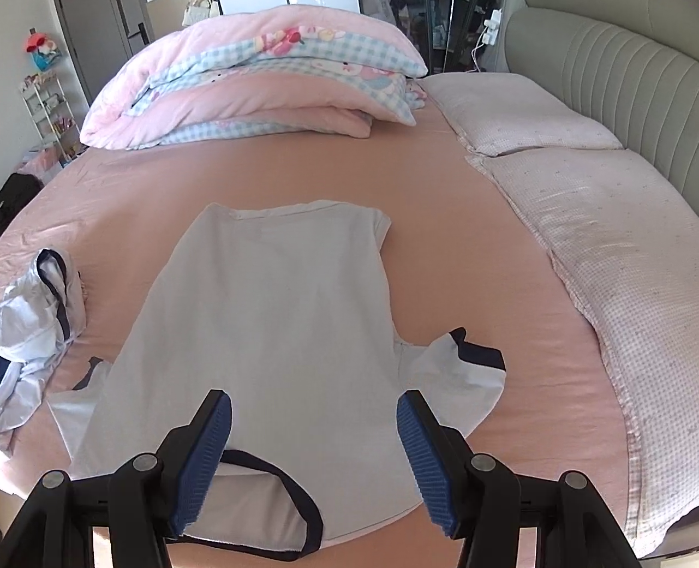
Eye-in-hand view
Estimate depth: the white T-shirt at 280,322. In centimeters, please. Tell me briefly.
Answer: In this image, the depth of the white T-shirt at 280,322 is roughly 33.5 centimeters.
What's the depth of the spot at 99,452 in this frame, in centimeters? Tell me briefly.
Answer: The depth of the spot at 99,452 is 24.0 centimeters.
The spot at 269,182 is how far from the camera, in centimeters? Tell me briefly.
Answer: The distance between the lens and the spot at 269,182 is 61.5 centimeters.
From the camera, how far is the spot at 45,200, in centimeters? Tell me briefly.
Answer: The camera sees the spot at 45,200 at a depth of 84.2 centimeters.
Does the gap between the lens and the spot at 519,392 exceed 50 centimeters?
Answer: no
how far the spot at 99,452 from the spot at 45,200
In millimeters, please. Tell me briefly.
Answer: distance from the spot at 99,452 to the spot at 45,200 is roughly 1176 millimeters
